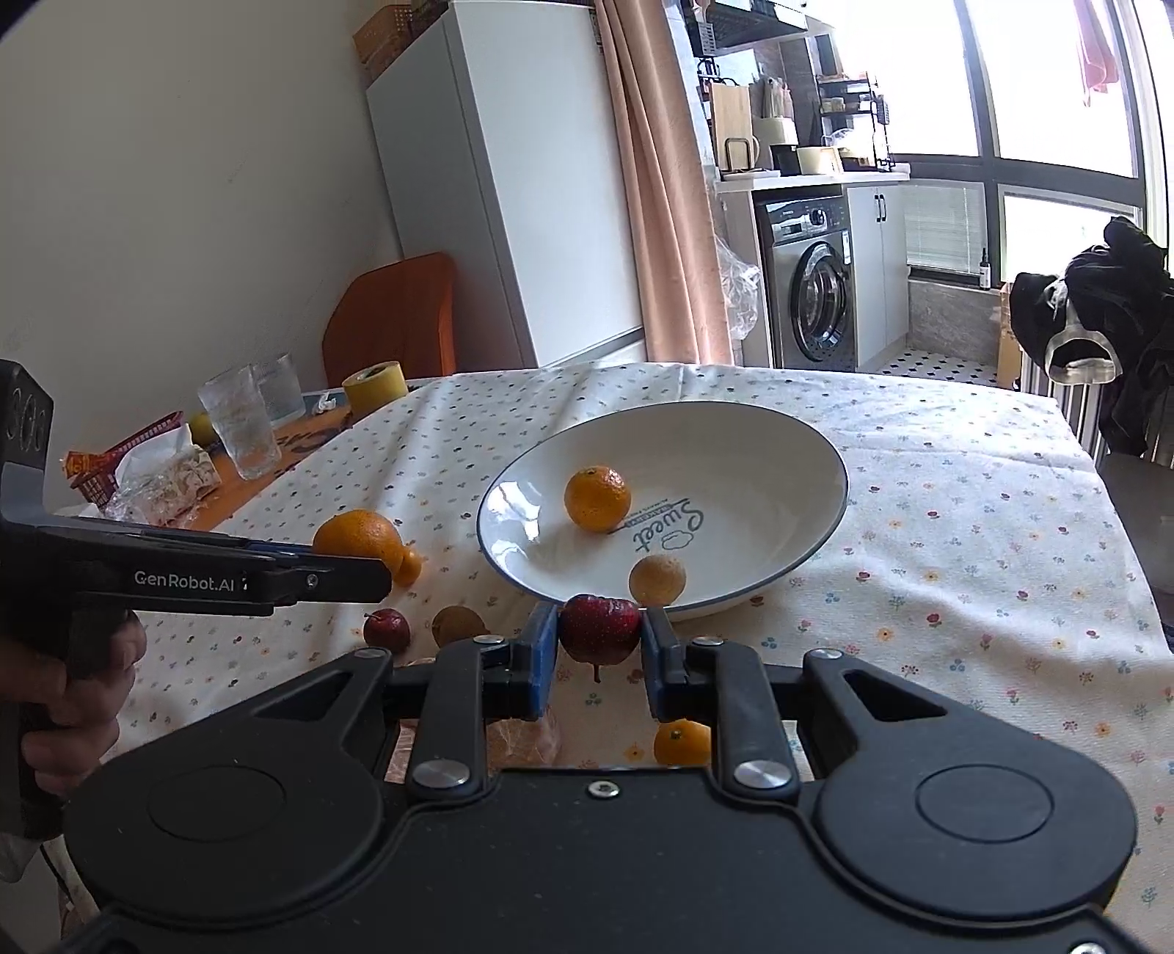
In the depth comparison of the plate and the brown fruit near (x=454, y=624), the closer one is the brown fruit.
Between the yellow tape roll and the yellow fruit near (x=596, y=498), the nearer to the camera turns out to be the yellow fruit.
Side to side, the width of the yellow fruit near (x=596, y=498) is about 1.5 inches.
